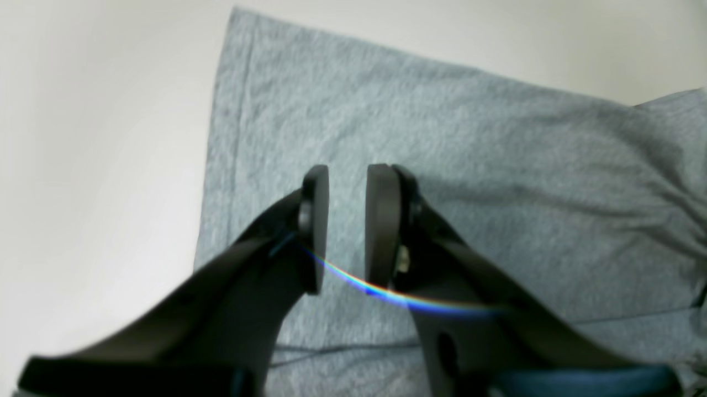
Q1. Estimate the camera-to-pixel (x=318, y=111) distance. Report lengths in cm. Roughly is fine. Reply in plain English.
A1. Seen from the camera, pixel (x=318, y=111) lies at a depth of 23 cm.

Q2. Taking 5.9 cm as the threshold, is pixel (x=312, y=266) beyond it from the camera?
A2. yes

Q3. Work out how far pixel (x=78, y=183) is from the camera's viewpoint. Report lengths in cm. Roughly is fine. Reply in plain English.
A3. The camera is separated from pixel (x=78, y=183) by 19 cm.

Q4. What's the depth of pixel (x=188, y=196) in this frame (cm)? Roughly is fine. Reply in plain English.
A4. From the viewpoint of this photo, pixel (x=188, y=196) is 20 cm away.

